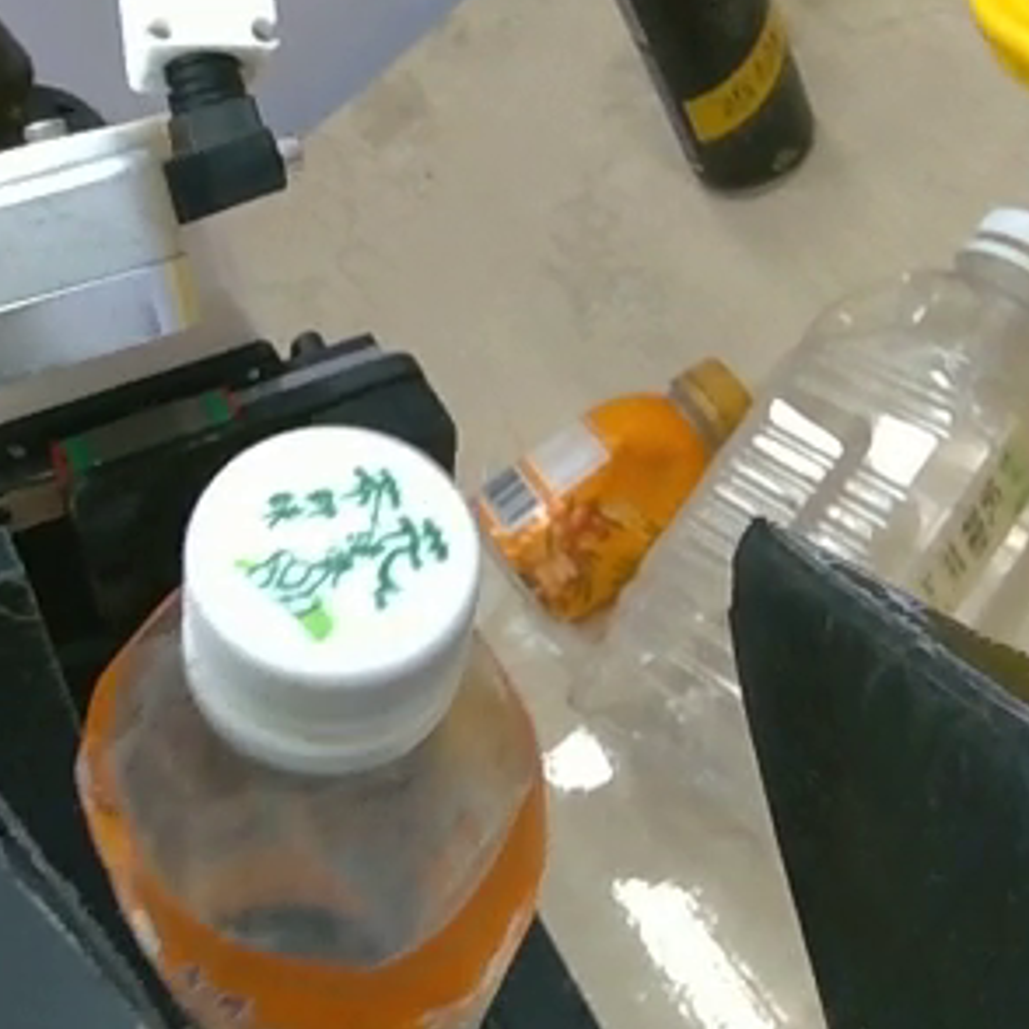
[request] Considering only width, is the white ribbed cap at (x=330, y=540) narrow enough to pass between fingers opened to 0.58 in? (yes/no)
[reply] no
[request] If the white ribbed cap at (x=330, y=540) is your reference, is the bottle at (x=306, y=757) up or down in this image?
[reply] down
